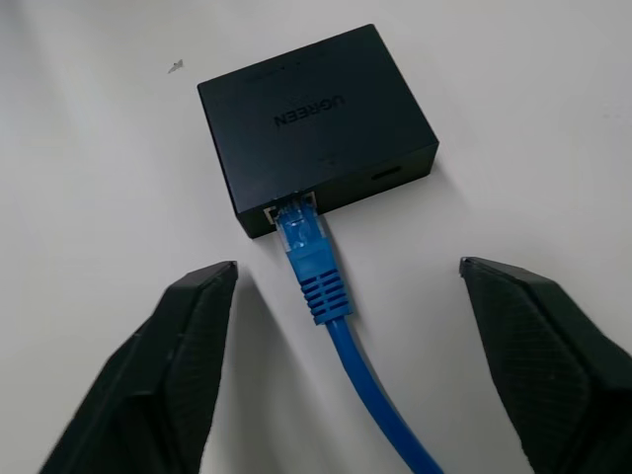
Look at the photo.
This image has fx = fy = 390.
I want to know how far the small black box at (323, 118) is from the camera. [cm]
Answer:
Approximately 10.1cm
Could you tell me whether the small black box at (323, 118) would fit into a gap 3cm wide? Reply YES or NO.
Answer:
NO
